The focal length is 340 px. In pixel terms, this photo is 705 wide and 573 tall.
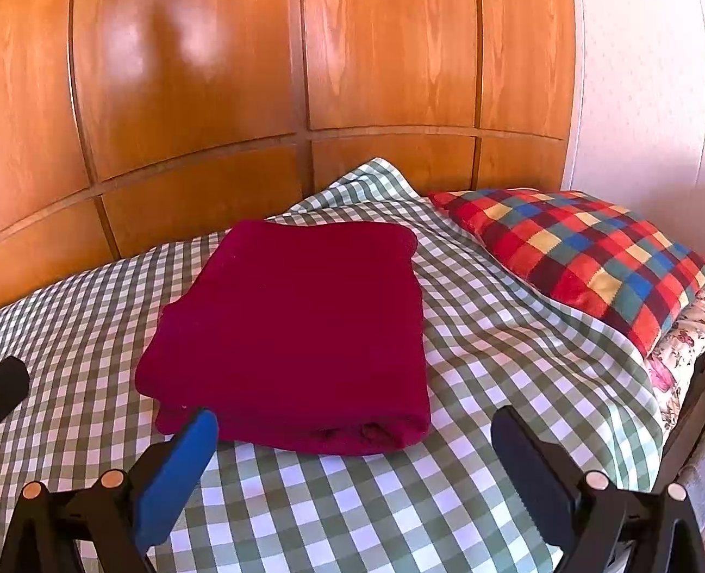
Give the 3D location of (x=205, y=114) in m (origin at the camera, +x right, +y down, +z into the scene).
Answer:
(-0.219, -0.267, 0.428)

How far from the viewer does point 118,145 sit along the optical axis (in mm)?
393

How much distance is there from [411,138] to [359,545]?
0.610 metres

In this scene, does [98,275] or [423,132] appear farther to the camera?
[423,132]

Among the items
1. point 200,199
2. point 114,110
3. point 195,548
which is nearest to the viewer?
point 195,548

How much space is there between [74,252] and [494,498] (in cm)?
68.1

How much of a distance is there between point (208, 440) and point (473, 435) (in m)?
0.182

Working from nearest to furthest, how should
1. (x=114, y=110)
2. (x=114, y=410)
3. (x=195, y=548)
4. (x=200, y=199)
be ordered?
(x=195, y=548) < (x=114, y=410) < (x=114, y=110) < (x=200, y=199)

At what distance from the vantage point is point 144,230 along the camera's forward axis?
487mm

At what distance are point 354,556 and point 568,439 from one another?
170mm

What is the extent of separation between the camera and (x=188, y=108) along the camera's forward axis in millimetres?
412

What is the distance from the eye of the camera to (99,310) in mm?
342

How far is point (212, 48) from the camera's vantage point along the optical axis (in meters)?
0.373

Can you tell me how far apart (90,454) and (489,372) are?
1.107ft

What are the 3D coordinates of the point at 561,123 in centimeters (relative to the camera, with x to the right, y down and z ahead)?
(52.5, -43.1, 66.0)

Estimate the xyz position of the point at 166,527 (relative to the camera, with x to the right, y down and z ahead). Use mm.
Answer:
(-51, 63, 62)

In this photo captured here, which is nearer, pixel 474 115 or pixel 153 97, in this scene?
pixel 153 97

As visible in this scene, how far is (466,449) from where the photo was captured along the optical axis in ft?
0.659

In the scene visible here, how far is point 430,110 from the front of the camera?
0.555 meters

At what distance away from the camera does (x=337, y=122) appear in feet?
1.680

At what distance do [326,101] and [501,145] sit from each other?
404 mm

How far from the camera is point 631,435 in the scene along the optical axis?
0.182 m

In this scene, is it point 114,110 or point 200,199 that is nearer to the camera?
point 114,110
